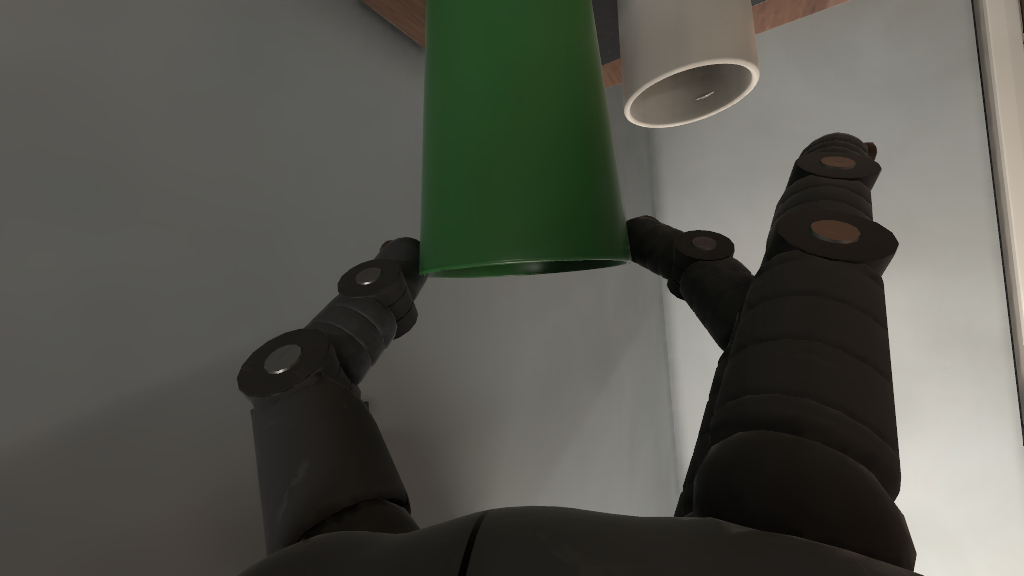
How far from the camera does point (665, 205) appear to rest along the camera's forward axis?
133.7cm

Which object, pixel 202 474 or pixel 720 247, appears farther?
pixel 202 474

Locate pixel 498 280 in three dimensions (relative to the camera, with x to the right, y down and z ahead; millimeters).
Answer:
(-15, -9, 426)

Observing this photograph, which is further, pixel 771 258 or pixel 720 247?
pixel 720 247

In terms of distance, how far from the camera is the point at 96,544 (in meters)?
0.153

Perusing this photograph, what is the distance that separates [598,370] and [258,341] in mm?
583

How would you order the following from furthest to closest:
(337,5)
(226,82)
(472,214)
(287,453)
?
(337,5) → (226,82) → (472,214) → (287,453)

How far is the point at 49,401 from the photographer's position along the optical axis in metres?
0.145

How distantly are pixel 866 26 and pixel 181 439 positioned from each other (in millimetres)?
1669

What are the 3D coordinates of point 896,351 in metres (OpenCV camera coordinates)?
(1.061, 0.175, 1.032)

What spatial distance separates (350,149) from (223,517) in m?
0.234

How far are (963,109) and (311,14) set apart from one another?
4.946 feet

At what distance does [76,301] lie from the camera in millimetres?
153

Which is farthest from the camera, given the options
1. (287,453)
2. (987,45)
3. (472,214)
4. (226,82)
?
(987,45)

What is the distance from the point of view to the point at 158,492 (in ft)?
0.557

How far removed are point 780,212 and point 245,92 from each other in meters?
0.267

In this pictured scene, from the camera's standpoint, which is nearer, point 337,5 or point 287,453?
point 287,453

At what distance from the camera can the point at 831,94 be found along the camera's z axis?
109.9cm

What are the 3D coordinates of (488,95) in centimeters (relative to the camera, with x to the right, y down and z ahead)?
(-0.7, -5.3, 10.4)

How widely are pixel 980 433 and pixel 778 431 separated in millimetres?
1521

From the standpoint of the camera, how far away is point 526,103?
10.2cm

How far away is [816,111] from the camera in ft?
3.666

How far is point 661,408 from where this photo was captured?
1.165 m
